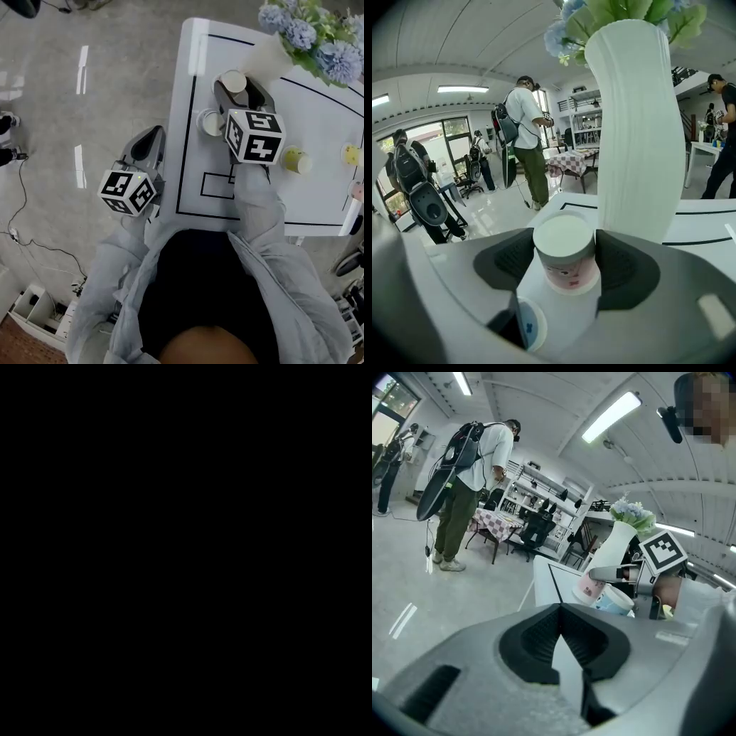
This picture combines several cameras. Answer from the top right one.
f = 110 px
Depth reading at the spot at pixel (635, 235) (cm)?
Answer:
about 7.9 cm
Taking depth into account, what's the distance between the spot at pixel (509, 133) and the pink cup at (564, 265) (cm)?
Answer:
about 113.8 cm
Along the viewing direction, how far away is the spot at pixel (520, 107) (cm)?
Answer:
about 90.9 cm
